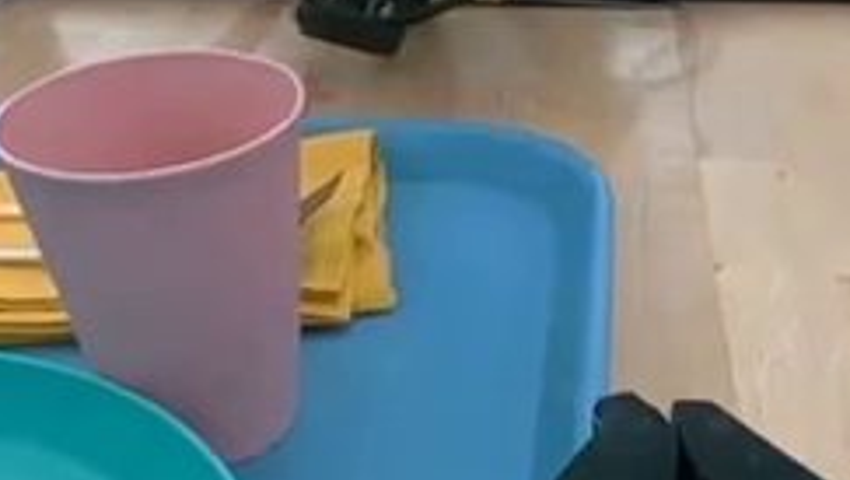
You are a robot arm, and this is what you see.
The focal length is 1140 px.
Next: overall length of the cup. 103 millimetres
